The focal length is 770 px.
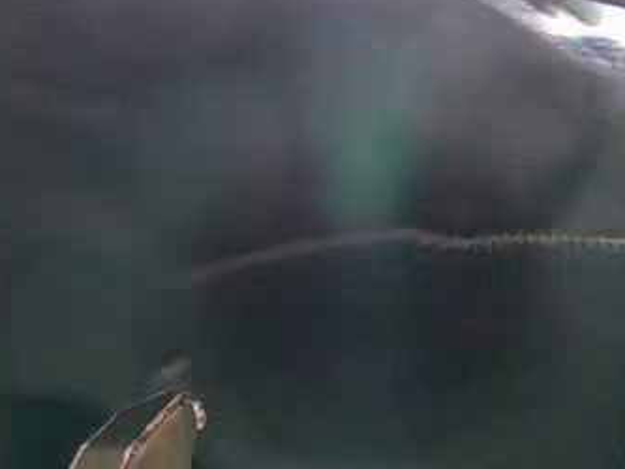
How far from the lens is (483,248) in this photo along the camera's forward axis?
0.089 meters

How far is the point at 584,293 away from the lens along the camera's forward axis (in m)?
0.083

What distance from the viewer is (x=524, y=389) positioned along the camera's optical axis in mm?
89

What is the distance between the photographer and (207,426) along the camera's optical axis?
0.110m

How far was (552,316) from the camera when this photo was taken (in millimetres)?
86

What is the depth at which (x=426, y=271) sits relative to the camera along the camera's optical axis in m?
0.094

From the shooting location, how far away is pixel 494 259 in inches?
3.48

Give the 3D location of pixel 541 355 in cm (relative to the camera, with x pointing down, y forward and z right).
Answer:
(1.4, 8.7, 2.7)

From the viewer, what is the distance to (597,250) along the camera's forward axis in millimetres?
82

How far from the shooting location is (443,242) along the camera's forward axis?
93mm
